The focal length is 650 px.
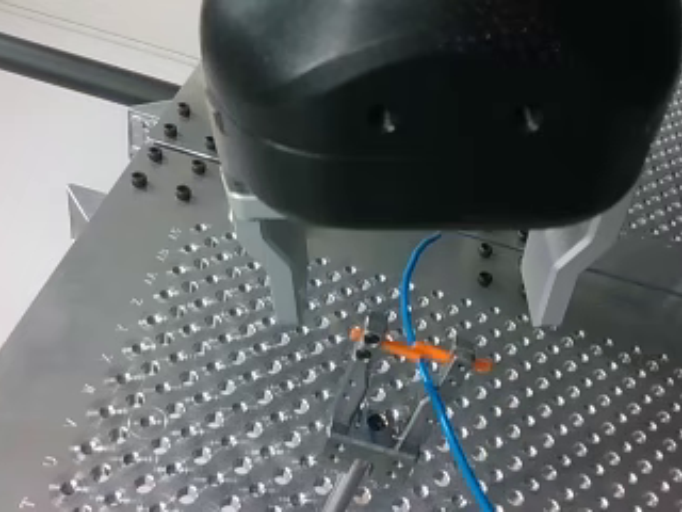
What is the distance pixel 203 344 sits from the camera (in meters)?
0.359

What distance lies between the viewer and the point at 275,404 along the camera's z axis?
341mm

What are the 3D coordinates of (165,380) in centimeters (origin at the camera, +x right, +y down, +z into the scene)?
(-9.1, 6.5, 33.8)

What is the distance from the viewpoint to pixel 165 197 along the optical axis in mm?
434

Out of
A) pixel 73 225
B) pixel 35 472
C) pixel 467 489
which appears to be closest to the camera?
pixel 35 472

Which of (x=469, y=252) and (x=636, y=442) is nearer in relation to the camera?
(x=636, y=442)

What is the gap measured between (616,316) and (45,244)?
0.382 m

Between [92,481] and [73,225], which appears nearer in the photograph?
[92,481]

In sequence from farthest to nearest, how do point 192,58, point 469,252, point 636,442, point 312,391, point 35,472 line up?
point 192,58 > point 469,252 > point 636,442 > point 312,391 > point 35,472

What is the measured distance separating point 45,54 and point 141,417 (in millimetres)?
378

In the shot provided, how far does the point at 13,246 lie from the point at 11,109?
154mm

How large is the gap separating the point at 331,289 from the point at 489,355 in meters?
0.107

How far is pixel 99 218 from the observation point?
0.408 meters

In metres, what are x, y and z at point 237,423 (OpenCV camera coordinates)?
(-0.052, 0.085, 0.329)

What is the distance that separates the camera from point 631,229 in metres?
0.526

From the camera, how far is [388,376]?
36.9 cm

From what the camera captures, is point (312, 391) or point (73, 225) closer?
point (312, 391)

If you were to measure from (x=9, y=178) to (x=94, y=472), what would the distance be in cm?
24.1

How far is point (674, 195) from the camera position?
1.898 ft

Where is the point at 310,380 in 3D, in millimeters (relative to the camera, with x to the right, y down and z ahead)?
(-17, 70, 360)

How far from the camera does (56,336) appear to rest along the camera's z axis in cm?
34.4

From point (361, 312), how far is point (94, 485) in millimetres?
175

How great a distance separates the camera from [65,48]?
57.8 cm
